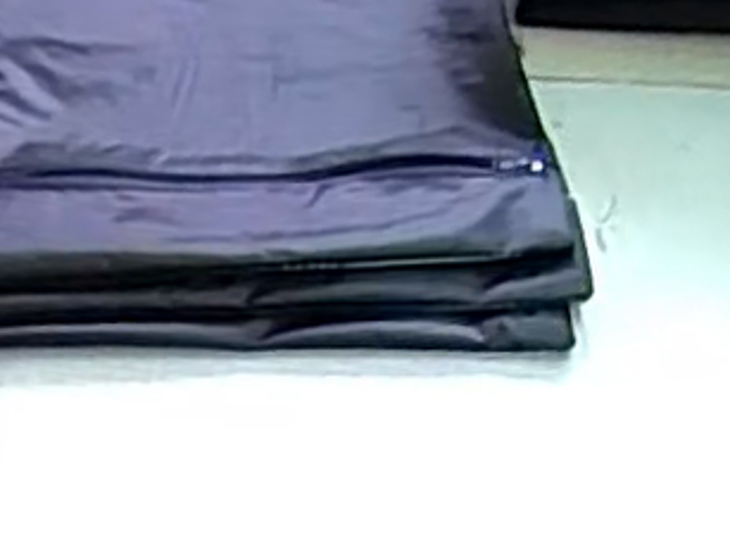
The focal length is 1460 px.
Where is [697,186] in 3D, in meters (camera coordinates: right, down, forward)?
(0.154, -0.040, 0.679)

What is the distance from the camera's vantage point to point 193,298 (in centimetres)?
59.3

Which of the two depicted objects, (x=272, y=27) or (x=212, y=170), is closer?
(x=212, y=170)

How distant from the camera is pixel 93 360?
0.578 metres

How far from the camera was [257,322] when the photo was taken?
592 millimetres

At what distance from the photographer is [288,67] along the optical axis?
2.401ft

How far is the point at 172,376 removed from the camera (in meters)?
0.578

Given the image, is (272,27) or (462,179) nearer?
(462,179)

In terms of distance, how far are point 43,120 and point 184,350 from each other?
16.4 centimetres

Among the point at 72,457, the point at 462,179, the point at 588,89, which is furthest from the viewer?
the point at 588,89

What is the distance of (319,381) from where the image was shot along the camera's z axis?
1.917 ft

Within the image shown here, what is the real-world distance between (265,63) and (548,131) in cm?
14.8

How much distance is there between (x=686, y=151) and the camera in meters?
0.698

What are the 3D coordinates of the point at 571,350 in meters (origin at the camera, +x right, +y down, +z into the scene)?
(0.084, 0.031, 0.594)

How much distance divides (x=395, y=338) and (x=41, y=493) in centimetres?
15.4

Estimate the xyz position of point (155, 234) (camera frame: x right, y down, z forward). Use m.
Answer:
(-0.089, -0.017, 0.620)

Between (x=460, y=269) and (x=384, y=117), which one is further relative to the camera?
(x=384, y=117)

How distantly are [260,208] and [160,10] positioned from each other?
0.567ft

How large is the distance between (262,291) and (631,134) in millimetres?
216

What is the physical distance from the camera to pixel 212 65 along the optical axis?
73.0 cm

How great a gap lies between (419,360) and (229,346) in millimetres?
77

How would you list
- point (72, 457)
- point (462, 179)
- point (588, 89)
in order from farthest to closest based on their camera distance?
1. point (588, 89)
2. point (462, 179)
3. point (72, 457)

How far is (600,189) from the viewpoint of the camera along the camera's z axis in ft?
2.190
